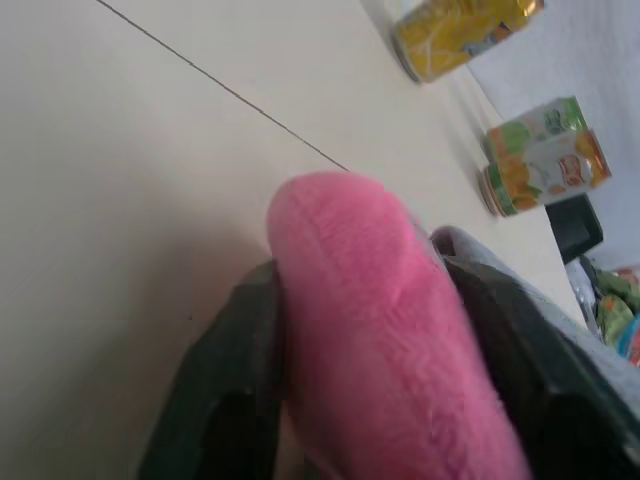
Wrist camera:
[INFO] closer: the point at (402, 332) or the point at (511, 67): the point at (402, 332)
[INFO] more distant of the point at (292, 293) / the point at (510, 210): the point at (510, 210)
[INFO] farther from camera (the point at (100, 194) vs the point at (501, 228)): the point at (501, 228)
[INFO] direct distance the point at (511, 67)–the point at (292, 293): 70.2 cm
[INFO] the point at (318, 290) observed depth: 7.1 cm
